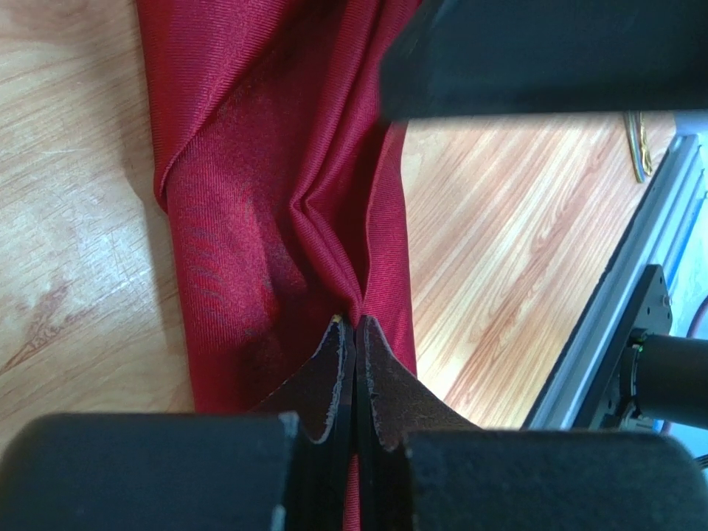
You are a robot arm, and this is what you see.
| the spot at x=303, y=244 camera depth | 15 cm. |
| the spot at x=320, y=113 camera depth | 15 cm. |
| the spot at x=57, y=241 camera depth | 12 cm. |
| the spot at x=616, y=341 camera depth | 35 cm. |
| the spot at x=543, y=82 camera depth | 8 cm. |
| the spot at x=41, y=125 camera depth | 12 cm. |
